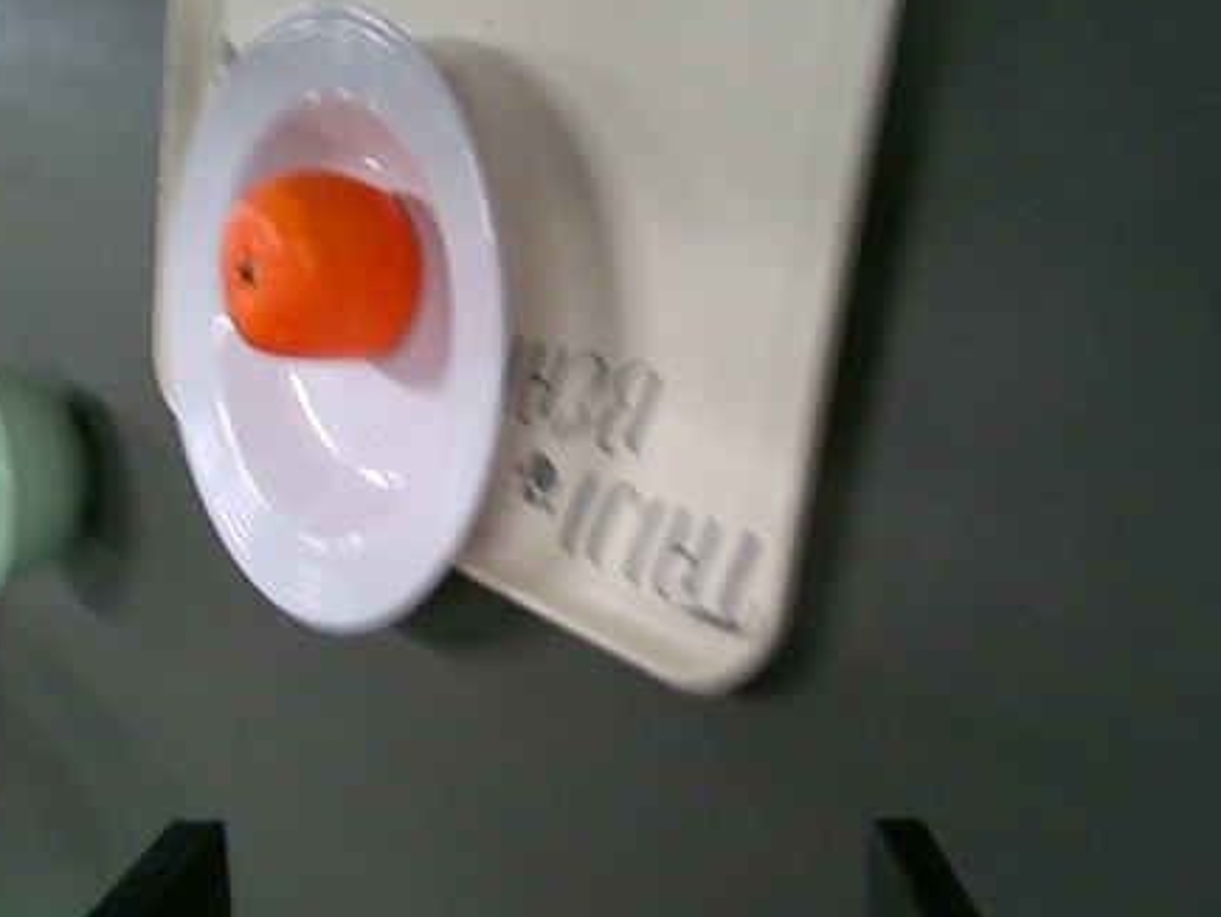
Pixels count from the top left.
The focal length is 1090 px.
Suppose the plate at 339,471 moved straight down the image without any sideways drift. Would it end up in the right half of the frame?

no

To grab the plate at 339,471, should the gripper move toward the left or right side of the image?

left

